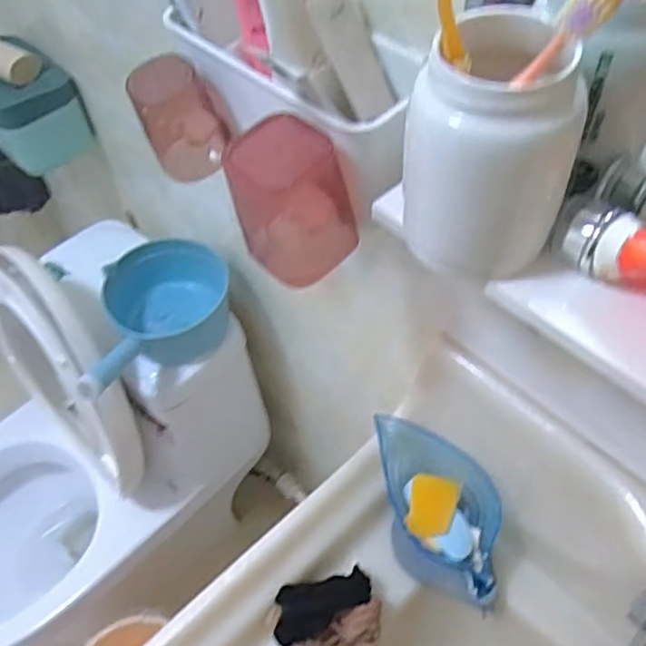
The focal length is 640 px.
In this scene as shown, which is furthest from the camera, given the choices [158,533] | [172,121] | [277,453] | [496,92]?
[277,453]

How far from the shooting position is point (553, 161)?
1.036 feet

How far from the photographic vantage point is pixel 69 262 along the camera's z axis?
1.05 m

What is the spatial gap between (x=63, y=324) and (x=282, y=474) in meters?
0.71

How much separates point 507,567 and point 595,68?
45.1cm

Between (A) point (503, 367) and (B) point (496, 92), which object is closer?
(B) point (496, 92)

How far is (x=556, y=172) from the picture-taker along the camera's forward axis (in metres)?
0.33

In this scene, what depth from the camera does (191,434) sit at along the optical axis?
984mm

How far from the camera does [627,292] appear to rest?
0.36 m

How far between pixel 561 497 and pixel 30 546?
1164 mm

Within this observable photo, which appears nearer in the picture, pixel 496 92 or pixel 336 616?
pixel 496 92

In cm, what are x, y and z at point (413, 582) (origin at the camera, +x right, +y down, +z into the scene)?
(8.5, 24.5, 60.1)

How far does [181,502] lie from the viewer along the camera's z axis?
1.10 m

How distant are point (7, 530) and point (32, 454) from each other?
0.533 feet

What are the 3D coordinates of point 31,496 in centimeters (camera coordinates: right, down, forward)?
(-59.6, 35.5, 130.3)

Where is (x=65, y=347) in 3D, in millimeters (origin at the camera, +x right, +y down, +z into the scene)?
(-327, 32, 810)

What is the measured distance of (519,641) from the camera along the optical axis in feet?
1.95

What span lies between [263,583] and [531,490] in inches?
10.00

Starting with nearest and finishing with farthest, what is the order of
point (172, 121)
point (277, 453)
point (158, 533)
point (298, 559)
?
1. point (172, 121)
2. point (298, 559)
3. point (158, 533)
4. point (277, 453)

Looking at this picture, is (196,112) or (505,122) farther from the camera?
(196,112)

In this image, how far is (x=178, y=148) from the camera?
521 mm

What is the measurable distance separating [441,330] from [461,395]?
63 millimetres

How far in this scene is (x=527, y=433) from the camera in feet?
1.82
